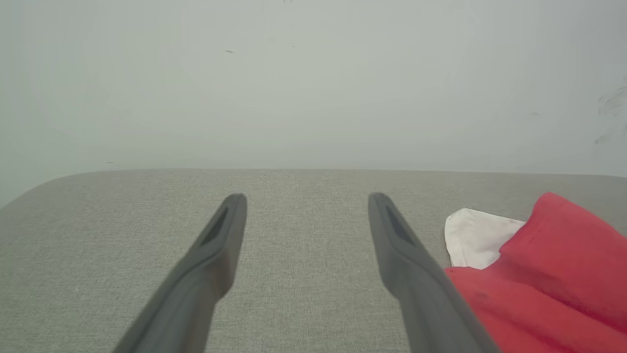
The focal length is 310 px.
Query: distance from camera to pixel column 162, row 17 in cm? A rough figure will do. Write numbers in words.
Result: Fifty-three centimetres
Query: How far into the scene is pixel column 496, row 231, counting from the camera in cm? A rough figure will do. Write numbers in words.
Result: Thirty-one centimetres
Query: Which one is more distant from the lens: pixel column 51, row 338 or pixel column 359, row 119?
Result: Pixel column 359, row 119
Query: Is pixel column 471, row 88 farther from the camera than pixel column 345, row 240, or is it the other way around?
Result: Pixel column 471, row 88
